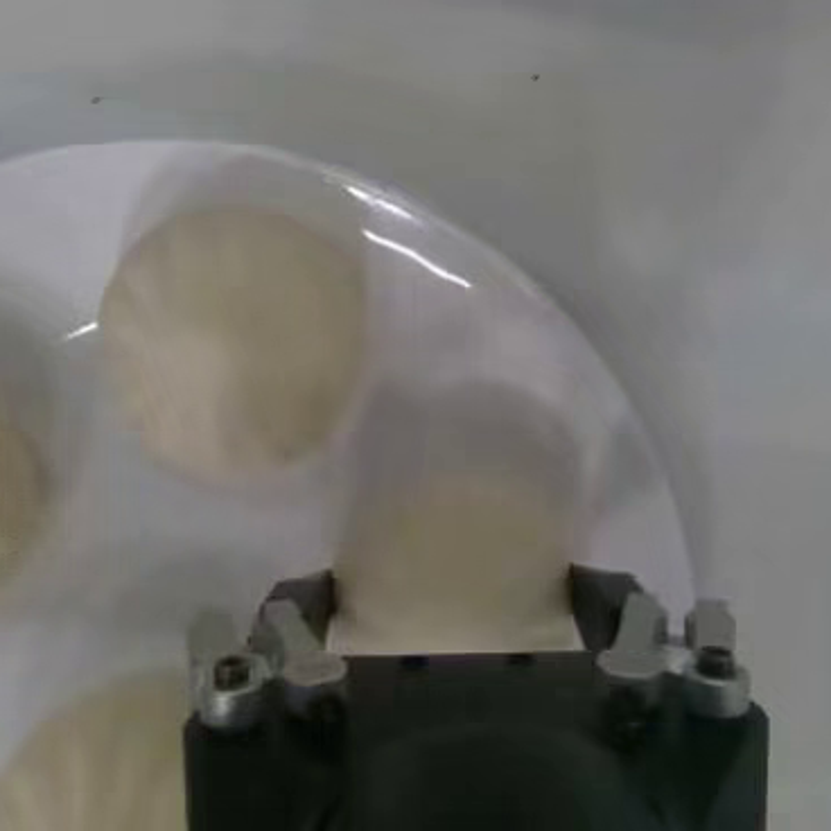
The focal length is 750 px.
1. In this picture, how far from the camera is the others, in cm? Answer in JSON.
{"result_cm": 21.7}
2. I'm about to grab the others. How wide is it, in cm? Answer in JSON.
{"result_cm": 7.6}
